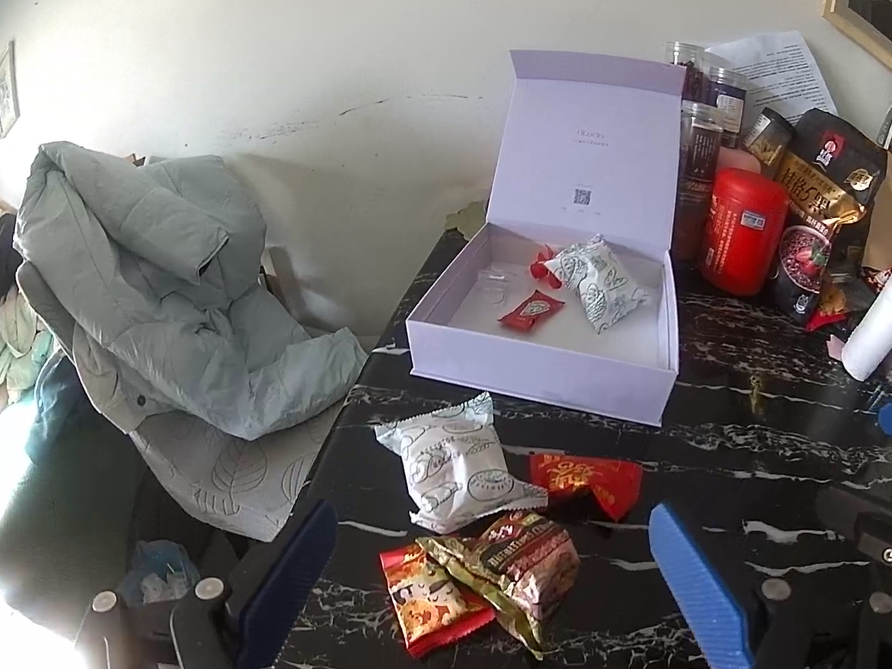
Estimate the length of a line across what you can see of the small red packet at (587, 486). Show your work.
True span ≈ 7.6 cm
Edges: (531, 480), (639, 493)
Span in pixels = √((639 - 531)² + (493 - 480)²) = 109 px
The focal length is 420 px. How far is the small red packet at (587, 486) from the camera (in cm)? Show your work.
Distance = focal length · true span / span in pixels = 420 · 7.6 / 109 = 29.3 cm
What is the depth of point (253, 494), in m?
0.587
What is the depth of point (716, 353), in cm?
40.1
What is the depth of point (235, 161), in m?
0.675
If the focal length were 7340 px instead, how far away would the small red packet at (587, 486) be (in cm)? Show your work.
Distance = focal length · true span / span in pixels = 7340 · 7.6 / 109 = 511.8 cm
